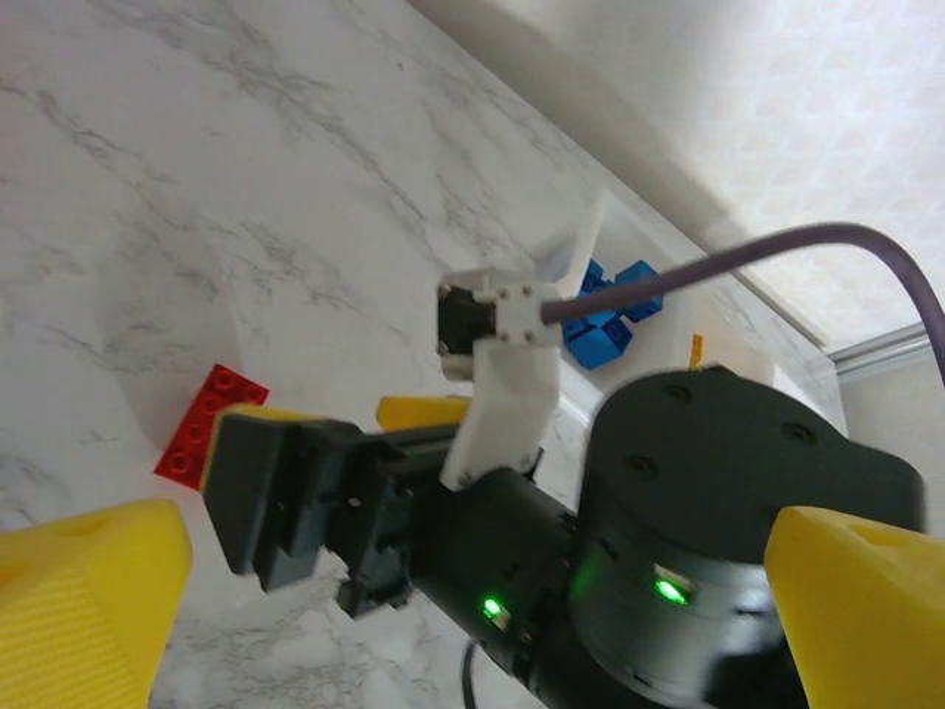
How much approach distance remains between the fingertips and the longer red lego near x=225, y=387 in inches? Digits only.
=> 7
Camera view: the longer red lego near x=225, y=387 left or right of the gripper?
=> left
